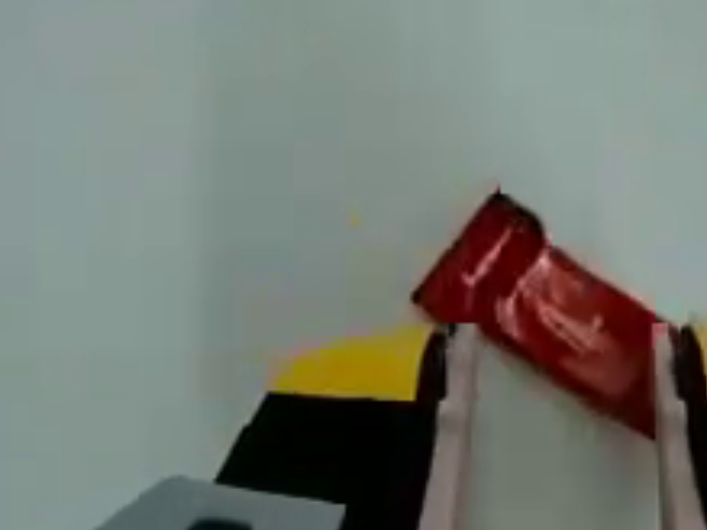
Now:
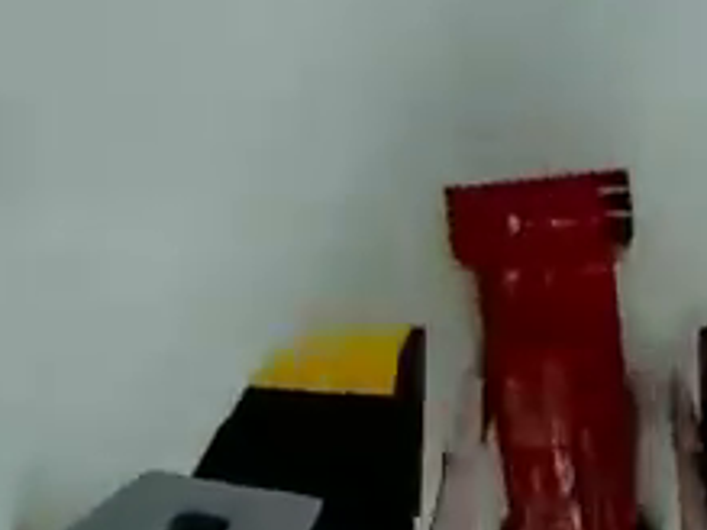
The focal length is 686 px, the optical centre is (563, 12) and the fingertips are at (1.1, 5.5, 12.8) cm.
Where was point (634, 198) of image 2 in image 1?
[522, 209]
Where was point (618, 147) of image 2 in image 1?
[488, 181]
